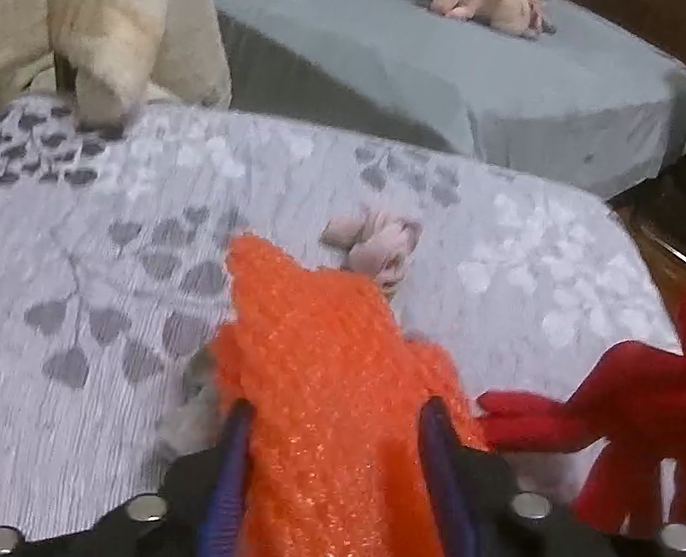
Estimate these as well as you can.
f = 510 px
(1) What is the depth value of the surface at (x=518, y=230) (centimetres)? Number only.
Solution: 36.4
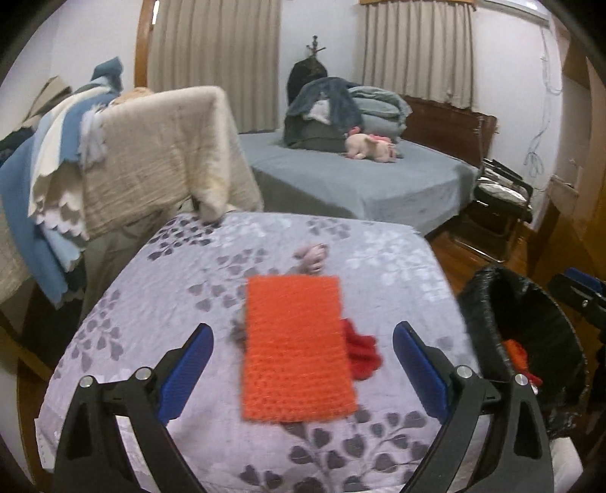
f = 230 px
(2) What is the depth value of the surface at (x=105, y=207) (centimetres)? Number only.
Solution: 35.9
